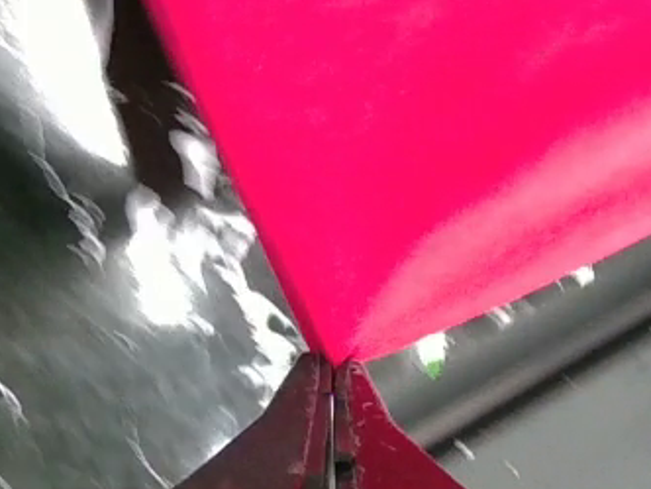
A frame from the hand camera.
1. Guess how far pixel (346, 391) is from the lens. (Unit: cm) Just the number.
12.0
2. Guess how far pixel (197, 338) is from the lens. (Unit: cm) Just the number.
20.0
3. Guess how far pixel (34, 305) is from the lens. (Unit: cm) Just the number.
17.7
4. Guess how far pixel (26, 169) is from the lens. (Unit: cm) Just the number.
16.8
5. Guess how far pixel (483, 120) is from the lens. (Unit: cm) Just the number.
16.6
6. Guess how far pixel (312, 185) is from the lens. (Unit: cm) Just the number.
15.4
